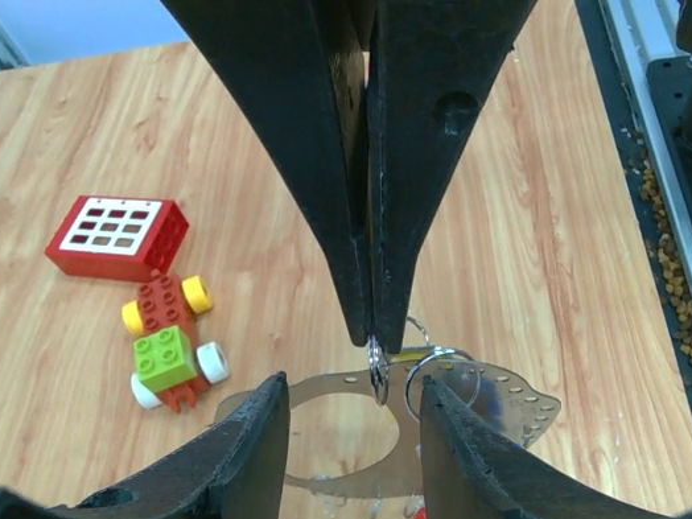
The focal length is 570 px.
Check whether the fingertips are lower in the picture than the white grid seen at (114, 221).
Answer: Yes.
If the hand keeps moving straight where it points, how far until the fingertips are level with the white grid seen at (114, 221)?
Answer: 27.4 cm in the pointing direction.
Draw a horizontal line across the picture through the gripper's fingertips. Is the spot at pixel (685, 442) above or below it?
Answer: The spot at pixel (685, 442) appears below the gripper's fingertips in the picture.
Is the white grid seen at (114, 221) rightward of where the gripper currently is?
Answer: No
